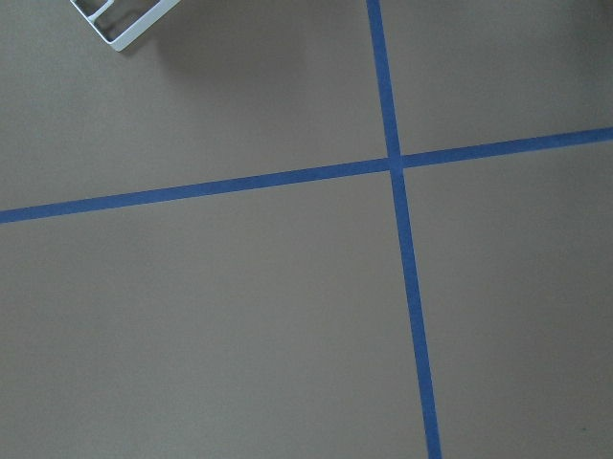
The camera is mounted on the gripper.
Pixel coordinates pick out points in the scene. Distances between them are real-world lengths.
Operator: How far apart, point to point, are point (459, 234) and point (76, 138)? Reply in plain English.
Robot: approx 31.0 cm
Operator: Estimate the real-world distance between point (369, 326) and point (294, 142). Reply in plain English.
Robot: That's roughly 15.3 cm.
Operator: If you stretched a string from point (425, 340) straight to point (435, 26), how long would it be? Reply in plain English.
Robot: It's about 24.1 cm.
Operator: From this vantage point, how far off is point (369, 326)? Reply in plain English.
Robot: Point (369, 326) sits about 34.0 cm away.
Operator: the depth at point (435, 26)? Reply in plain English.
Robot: The depth is 34.1 cm.
